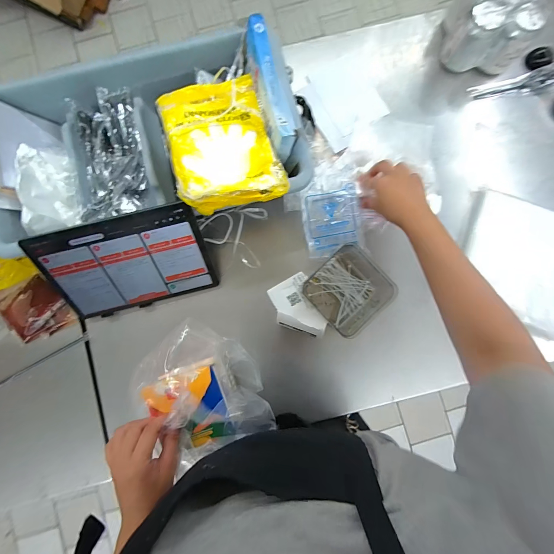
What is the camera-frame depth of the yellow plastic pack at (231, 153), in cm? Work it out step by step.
Opposite edges: (206, 83), (235, 207)
Actual size across the line of sight ~ 18.6 cm
Size in the image = sqrt((235 - 206)**2 + (207 - 83)**2) = 127 px
Focal length ~ 290 px
Distance = focal length * actual size / size in the image = 290 * 18.6 / 127 = 42.5 cm
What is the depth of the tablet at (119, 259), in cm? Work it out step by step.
Opposite edges: (47, 279), (204, 242)
Actual size across the line of sight ~ 26.3 cm
Size in the image = sqrt((204 - 47)**2 + (279 - 242)**2) = 161 px
Distance = focal length * actual size / size in the image = 290 * 26.3 / 161 = 47.4 cm
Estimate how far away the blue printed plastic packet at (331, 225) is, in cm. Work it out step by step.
Opposite edges: (312, 189), (323, 258)
Actual size across the line of sight ~ 12.4 cm
Size in the image = sqrt((323 - 312)**2 + (258 - 189)**2) = 70 px
Distance = focal length * actual size / size in the image = 290 * 12.4 / 70 = 51.4 cm
